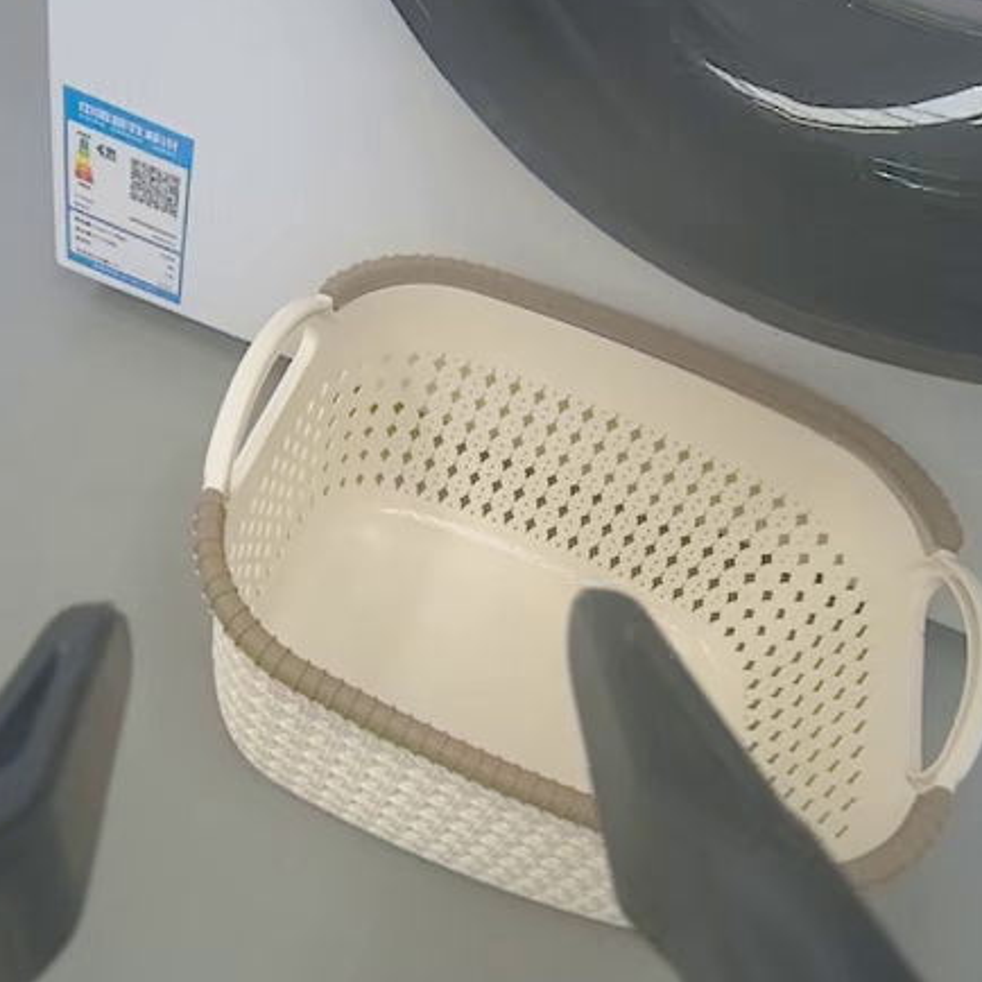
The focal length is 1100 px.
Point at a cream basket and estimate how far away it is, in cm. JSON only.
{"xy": [505, 451], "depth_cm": 52.6}
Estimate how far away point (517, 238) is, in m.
0.464
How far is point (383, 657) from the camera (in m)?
0.500
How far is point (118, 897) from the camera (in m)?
0.412
